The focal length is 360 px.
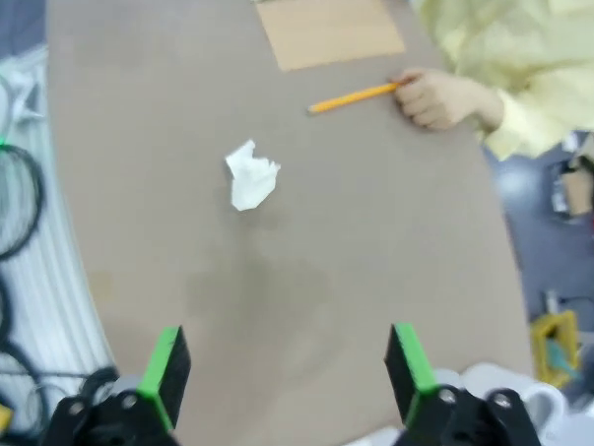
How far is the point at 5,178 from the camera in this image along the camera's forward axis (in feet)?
1.67

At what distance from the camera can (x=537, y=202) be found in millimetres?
1561

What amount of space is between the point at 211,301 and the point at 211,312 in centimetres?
1.3

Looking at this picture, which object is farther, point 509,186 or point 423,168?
point 509,186

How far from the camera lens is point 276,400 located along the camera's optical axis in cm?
41.9

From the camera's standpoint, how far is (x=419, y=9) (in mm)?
599

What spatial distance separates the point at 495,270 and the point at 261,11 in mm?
525

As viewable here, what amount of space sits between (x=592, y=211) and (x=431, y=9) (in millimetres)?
1870

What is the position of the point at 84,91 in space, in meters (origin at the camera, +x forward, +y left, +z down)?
(0.420, 0.299, -0.188)

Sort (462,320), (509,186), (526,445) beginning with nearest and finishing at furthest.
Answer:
1. (526,445)
2. (462,320)
3. (509,186)

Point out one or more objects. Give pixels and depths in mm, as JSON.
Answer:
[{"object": "crumpled paper", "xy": [251, 174], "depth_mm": 430}]

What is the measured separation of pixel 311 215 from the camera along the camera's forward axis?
1.474 feet

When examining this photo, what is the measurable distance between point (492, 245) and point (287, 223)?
31.2cm

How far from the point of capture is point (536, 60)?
43.3 cm

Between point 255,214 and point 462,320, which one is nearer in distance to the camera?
point 255,214

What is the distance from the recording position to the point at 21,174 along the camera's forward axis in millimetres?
512

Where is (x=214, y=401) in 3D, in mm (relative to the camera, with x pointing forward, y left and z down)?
(407, 105, 225)

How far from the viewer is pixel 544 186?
5.184 ft
